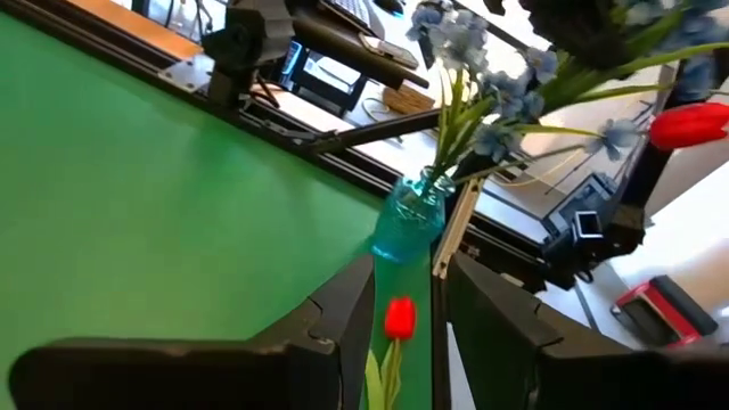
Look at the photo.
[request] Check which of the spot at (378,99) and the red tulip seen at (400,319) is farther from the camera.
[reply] the spot at (378,99)
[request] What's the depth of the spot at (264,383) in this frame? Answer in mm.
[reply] about 36 mm
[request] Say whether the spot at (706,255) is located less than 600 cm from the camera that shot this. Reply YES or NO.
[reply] YES
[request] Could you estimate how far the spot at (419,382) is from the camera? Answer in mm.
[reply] about 373 mm
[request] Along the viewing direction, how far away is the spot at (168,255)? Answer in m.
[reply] about 0.343 m
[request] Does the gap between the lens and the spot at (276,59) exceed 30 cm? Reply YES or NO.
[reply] YES
